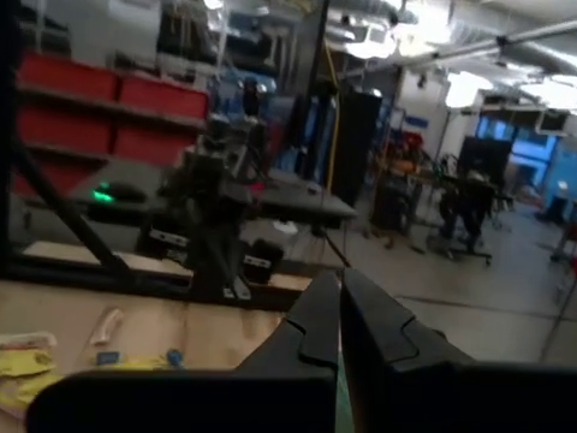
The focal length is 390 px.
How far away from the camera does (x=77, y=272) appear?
27.70 inches

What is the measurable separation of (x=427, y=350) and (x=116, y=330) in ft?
2.037

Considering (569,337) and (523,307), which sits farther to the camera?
(523,307)

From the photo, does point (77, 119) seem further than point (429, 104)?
No

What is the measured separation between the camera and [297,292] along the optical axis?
82.3 cm

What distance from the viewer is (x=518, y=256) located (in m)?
5.212

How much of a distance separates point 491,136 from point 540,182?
82.4cm

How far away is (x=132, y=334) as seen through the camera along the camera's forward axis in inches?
23.32

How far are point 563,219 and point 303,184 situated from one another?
4.659 meters

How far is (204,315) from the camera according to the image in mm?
691

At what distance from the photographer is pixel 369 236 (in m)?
4.876

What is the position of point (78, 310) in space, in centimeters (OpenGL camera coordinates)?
(-33.4, -15.0, -62.0)

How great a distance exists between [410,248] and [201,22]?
343.4 cm

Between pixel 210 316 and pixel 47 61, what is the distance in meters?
2.330

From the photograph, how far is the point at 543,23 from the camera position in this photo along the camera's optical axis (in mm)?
4019

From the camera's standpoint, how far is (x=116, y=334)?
0.583m

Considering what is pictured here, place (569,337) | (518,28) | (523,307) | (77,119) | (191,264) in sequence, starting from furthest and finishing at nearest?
1. (518,28)
2. (523,307)
3. (569,337)
4. (77,119)
5. (191,264)

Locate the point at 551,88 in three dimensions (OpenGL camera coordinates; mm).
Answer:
(3200, 1560, -4715)

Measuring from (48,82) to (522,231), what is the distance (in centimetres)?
522.5

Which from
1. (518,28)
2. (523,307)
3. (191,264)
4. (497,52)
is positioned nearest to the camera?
(191,264)

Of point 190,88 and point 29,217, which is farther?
point 29,217

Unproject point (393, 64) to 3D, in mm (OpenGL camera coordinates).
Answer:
(1320, 1907, -4902)

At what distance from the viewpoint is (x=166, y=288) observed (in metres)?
0.718
